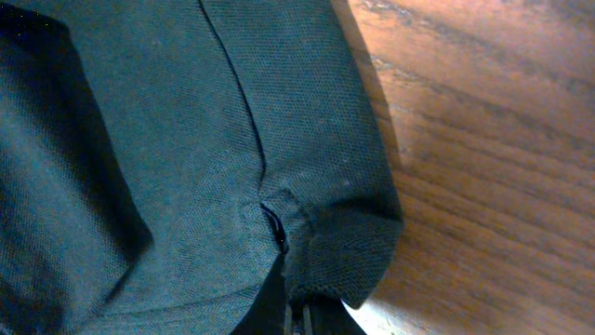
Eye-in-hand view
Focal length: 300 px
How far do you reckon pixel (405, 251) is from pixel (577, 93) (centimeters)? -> ~5.7 cm
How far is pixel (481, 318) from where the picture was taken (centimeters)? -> ~8.2 cm
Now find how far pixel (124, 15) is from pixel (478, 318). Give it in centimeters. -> ~15.6 cm
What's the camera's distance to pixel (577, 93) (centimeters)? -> ~7.1 cm
